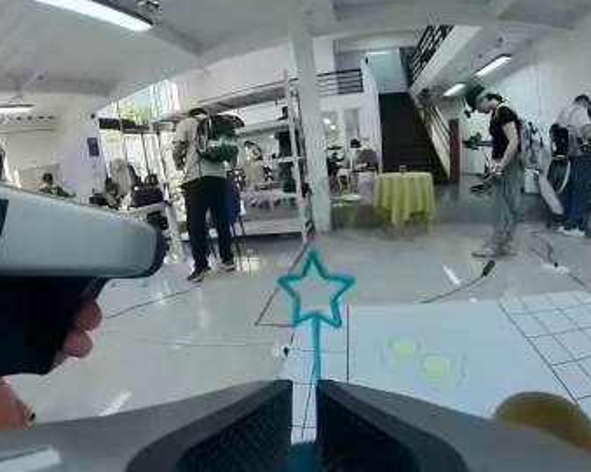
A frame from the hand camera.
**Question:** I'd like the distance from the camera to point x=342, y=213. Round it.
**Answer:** Estimated at 345 centimeters.

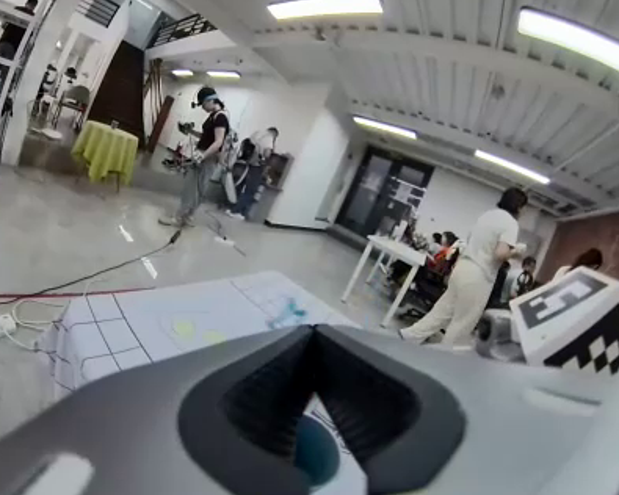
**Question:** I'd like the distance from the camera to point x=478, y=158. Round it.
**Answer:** Estimated at 357 centimeters.

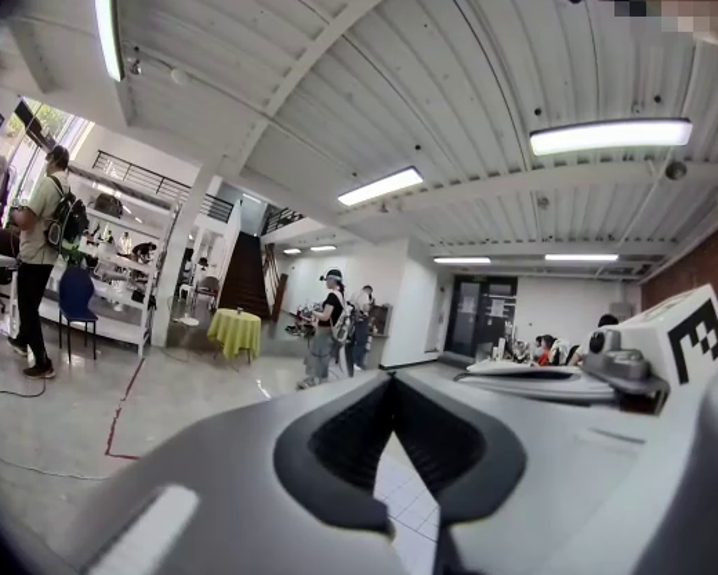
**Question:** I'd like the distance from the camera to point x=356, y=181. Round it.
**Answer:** Estimated at 263 centimeters.

